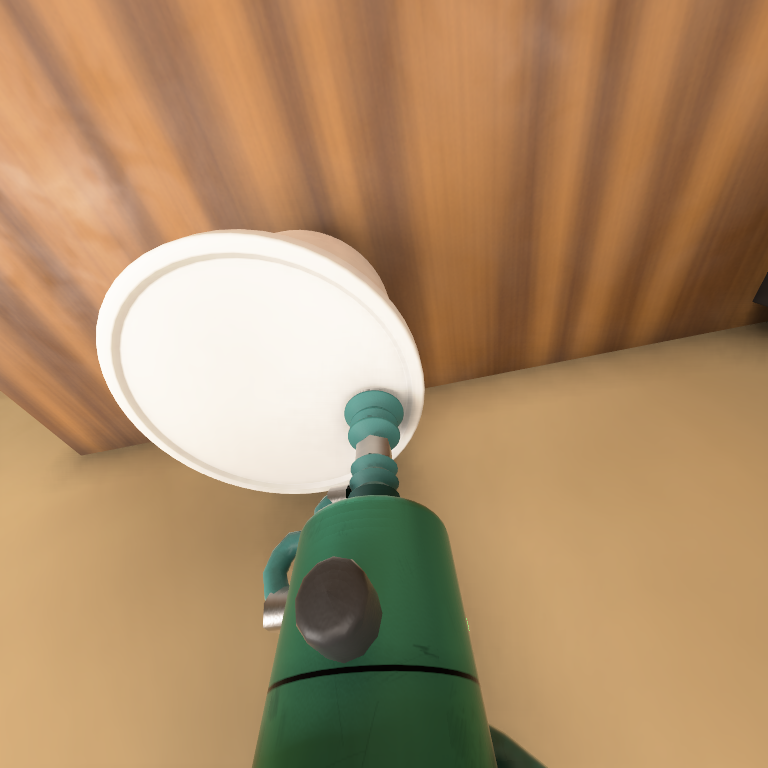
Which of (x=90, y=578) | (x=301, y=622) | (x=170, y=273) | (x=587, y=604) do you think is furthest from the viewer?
(x=90, y=578)

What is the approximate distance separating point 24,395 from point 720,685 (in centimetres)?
45.1

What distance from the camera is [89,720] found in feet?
0.402

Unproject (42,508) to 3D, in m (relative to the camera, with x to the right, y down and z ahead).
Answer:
(-0.281, 0.102, 0.238)

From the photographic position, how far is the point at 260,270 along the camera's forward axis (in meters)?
0.090

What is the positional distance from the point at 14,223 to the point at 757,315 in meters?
0.516

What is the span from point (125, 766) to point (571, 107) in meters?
0.352

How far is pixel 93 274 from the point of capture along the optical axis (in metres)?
0.192

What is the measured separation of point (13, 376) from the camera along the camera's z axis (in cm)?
23.5

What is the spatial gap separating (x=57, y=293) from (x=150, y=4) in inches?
6.89

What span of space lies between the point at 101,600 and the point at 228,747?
0.117 m

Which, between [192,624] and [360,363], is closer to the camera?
[360,363]

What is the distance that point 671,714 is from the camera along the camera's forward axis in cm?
9.2

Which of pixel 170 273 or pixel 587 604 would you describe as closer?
pixel 170 273

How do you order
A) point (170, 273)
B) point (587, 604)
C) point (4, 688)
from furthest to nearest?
1. point (4, 688)
2. point (587, 604)
3. point (170, 273)

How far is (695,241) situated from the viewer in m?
0.192

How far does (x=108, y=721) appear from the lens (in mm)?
121

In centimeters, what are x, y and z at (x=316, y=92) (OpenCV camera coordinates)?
(-3.4, -14.7, 14.6)

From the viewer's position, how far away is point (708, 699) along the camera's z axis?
0.093 metres

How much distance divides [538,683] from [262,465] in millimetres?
138

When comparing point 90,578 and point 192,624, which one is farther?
point 90,578

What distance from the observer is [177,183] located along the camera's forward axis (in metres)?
0.165

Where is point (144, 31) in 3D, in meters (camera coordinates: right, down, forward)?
(-0.110, -0.161, 0.133)
